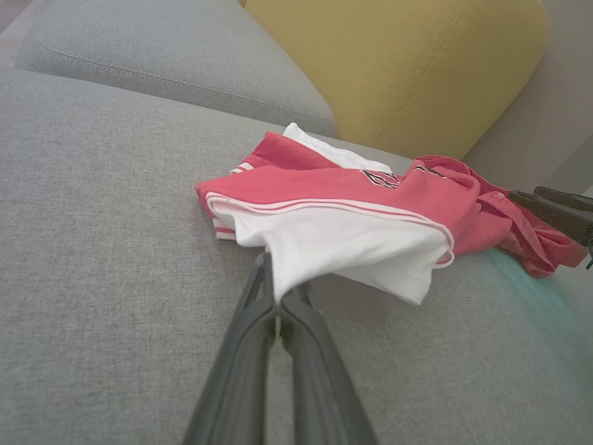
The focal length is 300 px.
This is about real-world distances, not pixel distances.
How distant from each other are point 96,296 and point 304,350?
0.375 feet

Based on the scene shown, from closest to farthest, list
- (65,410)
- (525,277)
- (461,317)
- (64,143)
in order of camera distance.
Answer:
(65,410) < (64,143) < (461,317) < (525,277)

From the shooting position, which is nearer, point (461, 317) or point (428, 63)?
point (461, 317)

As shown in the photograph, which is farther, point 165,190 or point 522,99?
point 522,99

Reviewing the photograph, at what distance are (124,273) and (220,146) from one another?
160 mm

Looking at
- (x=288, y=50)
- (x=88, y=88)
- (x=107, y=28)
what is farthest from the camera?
(x=288, y=50)

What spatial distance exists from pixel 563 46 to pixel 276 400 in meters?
0.877

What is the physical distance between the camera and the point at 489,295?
27.3cm

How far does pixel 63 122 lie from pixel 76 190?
0.268ft

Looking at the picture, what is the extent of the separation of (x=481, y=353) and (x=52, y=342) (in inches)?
10.14

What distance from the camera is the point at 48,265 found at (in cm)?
13.2

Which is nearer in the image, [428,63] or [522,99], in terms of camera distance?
[428,63]

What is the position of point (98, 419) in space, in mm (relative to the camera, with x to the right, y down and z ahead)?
(-74, 74, 103)

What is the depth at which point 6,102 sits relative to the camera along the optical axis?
0.670 ft

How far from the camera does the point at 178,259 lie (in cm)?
16.4

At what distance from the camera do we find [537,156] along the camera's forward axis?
0.671 metres

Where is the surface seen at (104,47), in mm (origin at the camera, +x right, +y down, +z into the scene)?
(-277, -255, 419)

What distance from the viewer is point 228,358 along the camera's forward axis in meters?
0.062

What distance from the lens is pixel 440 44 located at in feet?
1.776

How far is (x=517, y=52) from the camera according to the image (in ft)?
1.919

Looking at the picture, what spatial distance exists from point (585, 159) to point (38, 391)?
0.920 metres

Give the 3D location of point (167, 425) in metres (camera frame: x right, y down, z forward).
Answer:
(-0.051, 0.081, 0.111)

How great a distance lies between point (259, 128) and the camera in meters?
0.349
